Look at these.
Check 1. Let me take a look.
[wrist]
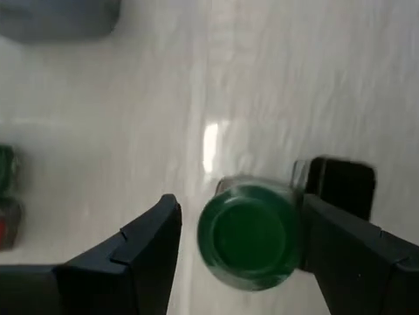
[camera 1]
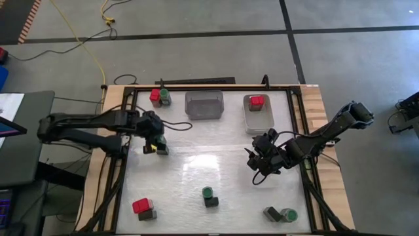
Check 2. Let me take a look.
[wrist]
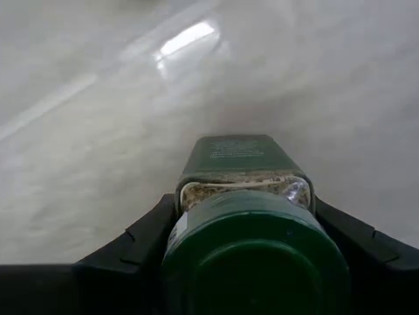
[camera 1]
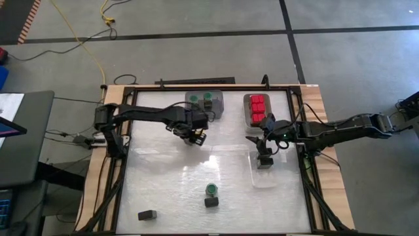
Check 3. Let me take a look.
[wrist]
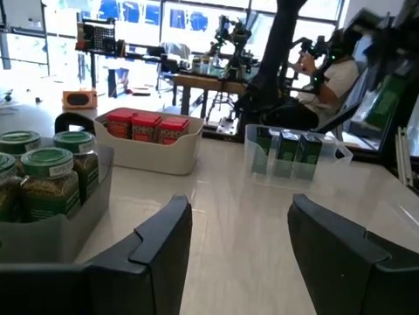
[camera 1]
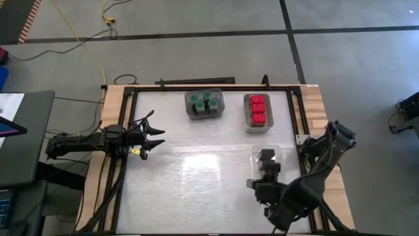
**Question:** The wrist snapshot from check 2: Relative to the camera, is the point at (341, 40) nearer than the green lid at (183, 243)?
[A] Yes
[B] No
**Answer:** B

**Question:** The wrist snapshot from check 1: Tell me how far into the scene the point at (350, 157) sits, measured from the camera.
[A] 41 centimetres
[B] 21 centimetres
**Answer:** B

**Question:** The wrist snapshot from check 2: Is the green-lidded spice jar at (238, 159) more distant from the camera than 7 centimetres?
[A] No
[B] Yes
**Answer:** B

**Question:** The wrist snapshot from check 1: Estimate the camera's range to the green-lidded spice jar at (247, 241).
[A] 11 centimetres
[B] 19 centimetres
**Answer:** A

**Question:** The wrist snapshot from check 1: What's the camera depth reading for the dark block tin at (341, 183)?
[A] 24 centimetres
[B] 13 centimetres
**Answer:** B

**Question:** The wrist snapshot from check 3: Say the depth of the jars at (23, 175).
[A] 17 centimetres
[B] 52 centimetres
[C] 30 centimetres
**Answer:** C

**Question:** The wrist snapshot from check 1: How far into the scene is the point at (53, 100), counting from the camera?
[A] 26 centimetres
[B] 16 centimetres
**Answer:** A

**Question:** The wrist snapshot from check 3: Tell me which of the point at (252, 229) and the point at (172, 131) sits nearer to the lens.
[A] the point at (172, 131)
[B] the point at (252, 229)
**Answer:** B

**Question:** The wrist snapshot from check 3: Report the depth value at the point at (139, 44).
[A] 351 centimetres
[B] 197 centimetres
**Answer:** A

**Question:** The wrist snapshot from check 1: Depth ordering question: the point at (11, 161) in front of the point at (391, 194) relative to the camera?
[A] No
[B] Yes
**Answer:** A

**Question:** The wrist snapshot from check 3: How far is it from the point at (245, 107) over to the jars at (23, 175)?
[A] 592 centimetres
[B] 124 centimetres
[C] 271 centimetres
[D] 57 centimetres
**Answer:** D

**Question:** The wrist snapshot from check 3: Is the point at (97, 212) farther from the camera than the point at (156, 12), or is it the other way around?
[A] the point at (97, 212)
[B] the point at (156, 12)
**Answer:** B

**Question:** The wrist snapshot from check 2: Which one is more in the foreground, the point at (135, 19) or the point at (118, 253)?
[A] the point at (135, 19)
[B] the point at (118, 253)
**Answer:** B

